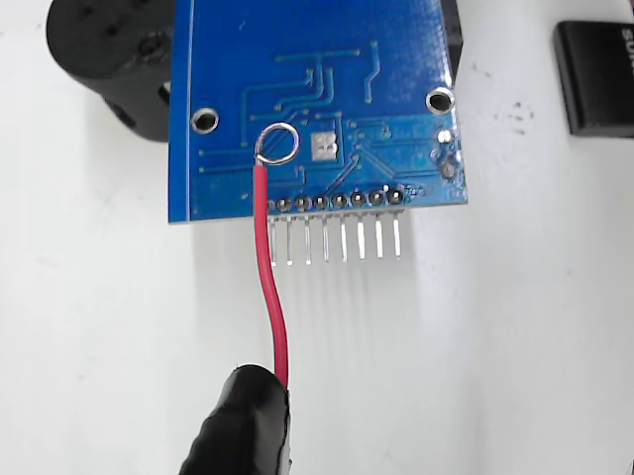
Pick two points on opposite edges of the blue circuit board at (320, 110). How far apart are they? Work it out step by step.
Real size ≈ 8.6 cm
Endpoints: (171, 110), (454, 110)
Apparent size = 454 − 171 = 283 px
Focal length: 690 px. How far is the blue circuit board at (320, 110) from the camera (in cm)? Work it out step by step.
Distance from the camera = focal length × real size / apparent size = 690 × 8.6 / 283 = 21.0 cm
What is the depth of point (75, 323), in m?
0.28
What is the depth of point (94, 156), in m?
0.29
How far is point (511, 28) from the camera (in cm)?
28.3
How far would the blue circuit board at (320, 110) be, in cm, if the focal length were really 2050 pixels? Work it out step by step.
Distance from the camera = focal length × real size / apparent size = 2050 × 8.6 / 283 = 62.3 cm
